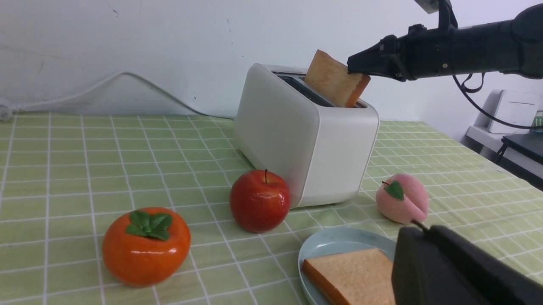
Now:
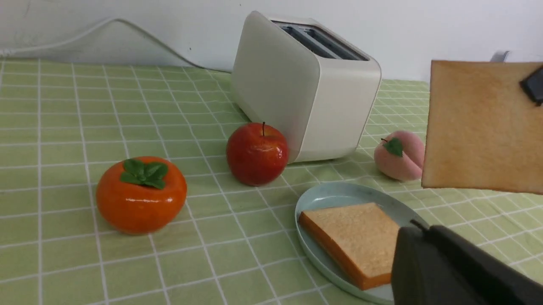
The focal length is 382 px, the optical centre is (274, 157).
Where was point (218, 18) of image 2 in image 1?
[221, 69]
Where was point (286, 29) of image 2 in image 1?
[286, 79]
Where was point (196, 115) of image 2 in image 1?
[200, 162]
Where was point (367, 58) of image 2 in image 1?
[365, 105]
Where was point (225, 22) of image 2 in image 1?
[228, 73]
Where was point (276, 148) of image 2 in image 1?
[279, 195]
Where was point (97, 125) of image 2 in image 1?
[104, 175]
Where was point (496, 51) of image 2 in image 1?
[492, 90]
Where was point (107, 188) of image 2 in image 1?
[113, 241]
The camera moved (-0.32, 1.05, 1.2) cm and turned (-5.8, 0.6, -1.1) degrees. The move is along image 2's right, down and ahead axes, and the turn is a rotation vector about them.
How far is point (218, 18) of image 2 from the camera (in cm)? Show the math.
Match in image 1: (221, 69)
Lens distortion: small
With the camera's turn undone = (221, 69) rotated by (5.8, -0.6, 1.1) degrees = (217, 26)
Disparity in y = 26 - 18 = 8 px, too small to triangulate
Depth ≈ 74.7 cm
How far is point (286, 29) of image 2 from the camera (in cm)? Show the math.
Match in image 1: (286, 79)
Lens distortion: small
With the camera's turn undone = (286, 79) rotated by (5.8, -0.6, 1.1) degrees = (284, 38)
Disparity in y = 38 - 29 = 9 px, too small to triangulate
Depth ≈ 58.8 cm
